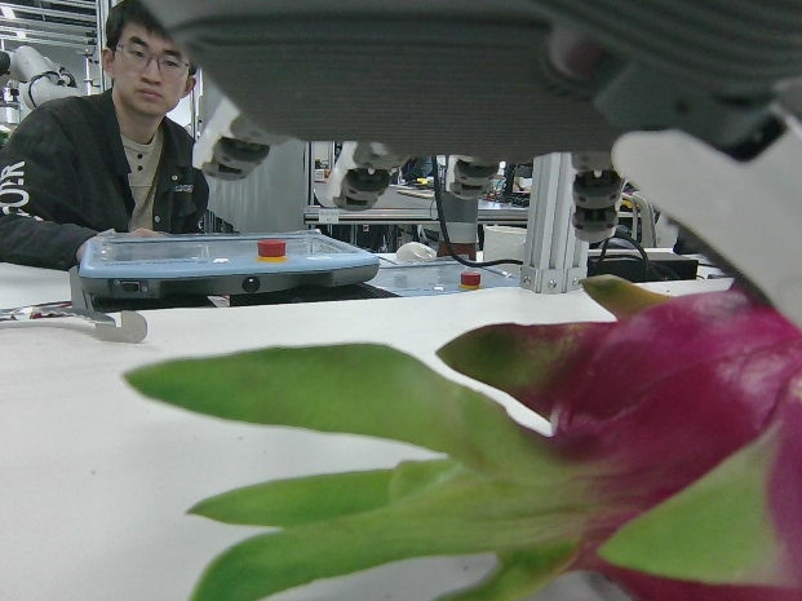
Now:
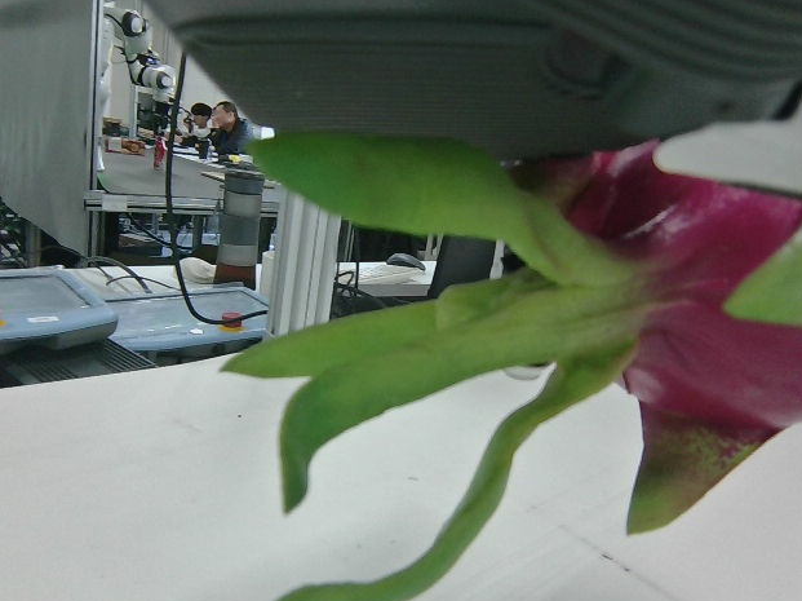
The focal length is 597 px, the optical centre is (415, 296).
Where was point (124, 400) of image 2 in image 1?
[408, 313]
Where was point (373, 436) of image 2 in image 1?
hidden
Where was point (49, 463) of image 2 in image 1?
hidden
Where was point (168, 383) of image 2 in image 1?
[442, 304]
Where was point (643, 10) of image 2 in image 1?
on the gripper
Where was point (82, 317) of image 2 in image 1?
[350, 257]
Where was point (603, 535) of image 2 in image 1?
out of view
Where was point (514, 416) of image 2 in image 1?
moved
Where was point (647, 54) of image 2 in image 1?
on the gripper
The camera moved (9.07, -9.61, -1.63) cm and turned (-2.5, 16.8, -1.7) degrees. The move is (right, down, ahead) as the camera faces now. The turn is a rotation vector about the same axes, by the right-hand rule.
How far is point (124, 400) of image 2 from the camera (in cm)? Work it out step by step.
Match in image 1: (408, 313)
Lens distortion: small
Corrected for the turn = (408, 313) rotated by (2.5, -16.8, 1.7) degrees = (227, 284)
Parallax in y = 284 - 400 = -116 px
Pixels from centre = 284 - 296 = -12 px
Depth = (focal length * move down - pixels from centre * move ahead) / parallax = (597 * (-9.61) - (-12) * (-1.63)) / (-116) = (-5737.17 - 19.56) / (-116) = -5756.73 / (-116) = 49.6 cm
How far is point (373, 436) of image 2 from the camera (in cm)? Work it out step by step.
Match in image 1: hidden, so can't triangulate
Estimated depth ~ 50.6 cm
